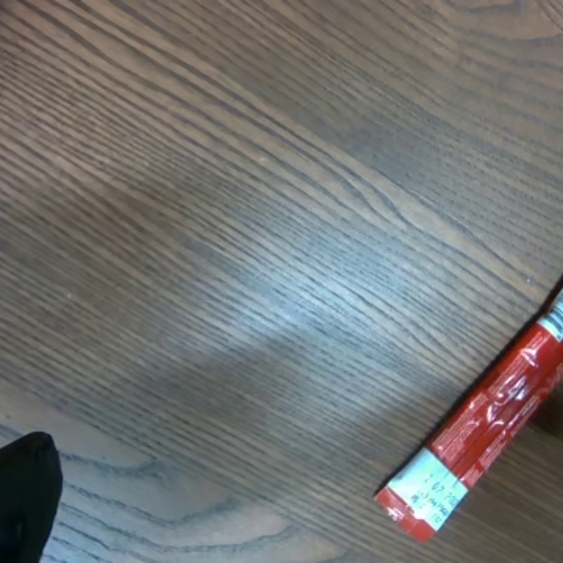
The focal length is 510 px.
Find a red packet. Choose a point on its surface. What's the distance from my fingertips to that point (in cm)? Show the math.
Where the fingertips would meet: at (316, 462), depth ≈ 9.5 cm
Red packet: at (421, 494), depth ≈ 23.4 cm
Forward = object depth − fingertip depth = 23.4 − 9.5 = 13.9 cm
Right of the fingertips ≈ 4.7 cm
Down from the fingertips ≈ 6.4 cm
Distance = √(forward² + right² + down²) = √(13.9² + 4.7² + 6.4²) = 16.0 cm
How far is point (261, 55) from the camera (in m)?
0.23
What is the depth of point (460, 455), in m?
0.24
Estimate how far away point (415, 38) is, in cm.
24.8
